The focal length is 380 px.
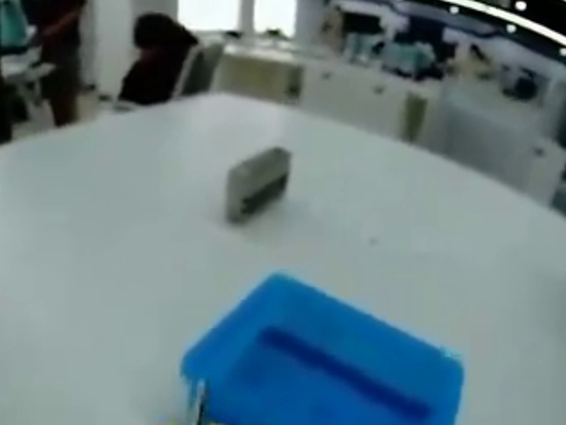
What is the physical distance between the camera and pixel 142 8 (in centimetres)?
339.2

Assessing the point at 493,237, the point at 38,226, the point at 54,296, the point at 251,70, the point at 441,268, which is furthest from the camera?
the point at 251,70

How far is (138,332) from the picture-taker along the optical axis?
282mm

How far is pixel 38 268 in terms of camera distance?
1.053 ft

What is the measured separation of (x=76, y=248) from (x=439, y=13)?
554.8 cm

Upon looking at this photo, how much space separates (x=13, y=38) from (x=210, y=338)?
1761 mm

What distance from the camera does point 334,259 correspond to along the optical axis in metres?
0.43

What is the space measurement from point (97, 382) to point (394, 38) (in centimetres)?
554.5

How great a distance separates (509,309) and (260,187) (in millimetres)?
352

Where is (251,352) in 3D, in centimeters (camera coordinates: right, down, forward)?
(-2.2, 11.0, 28.7)

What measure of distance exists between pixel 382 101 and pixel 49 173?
2.28m

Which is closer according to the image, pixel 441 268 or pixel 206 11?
pixel 441 268

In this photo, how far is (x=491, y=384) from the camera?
29.5 cm

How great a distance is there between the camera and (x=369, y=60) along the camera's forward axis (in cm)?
488.0

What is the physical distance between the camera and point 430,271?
44.1cm

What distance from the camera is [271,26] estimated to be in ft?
18.06

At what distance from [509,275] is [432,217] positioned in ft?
0.52

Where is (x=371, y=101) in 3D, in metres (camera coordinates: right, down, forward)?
(0.623, -0.740, 2.456)

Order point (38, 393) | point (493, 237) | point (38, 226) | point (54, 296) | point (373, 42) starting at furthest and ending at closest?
1. point (373, 42)
2. point (493, 237)
3. point (38, 226)
4. point (54, 296)
5. point (38, 393)

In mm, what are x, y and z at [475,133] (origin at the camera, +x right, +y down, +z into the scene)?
(784, -315, 1361)

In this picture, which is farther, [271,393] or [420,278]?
[420,278]

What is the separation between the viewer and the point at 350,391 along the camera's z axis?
26.8 cm

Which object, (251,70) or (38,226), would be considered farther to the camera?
(251,70)
